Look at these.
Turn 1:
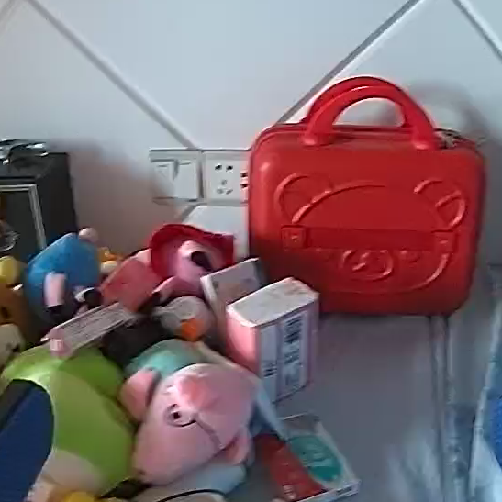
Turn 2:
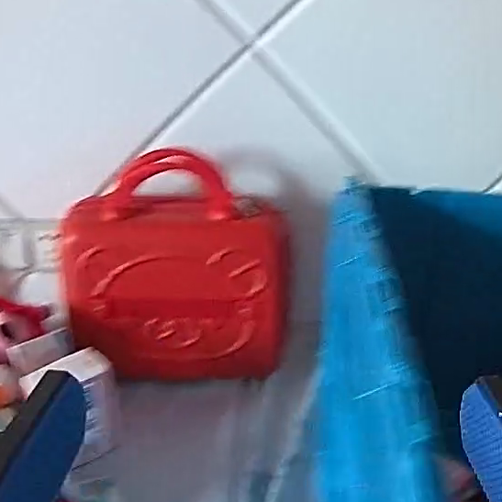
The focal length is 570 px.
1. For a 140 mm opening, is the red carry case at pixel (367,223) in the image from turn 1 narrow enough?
No
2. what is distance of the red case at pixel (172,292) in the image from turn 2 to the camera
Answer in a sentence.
That's 681 mm.
